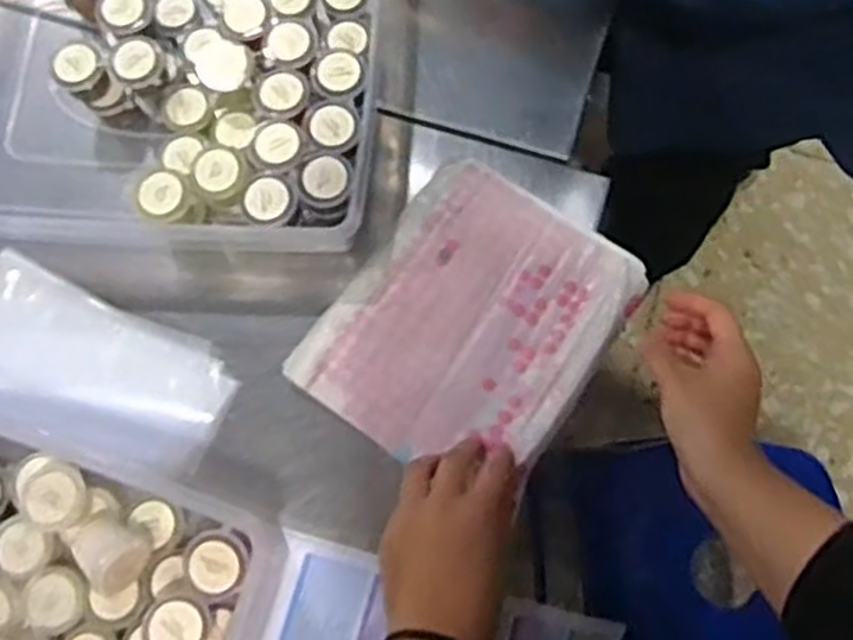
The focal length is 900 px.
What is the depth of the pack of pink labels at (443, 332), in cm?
62.9
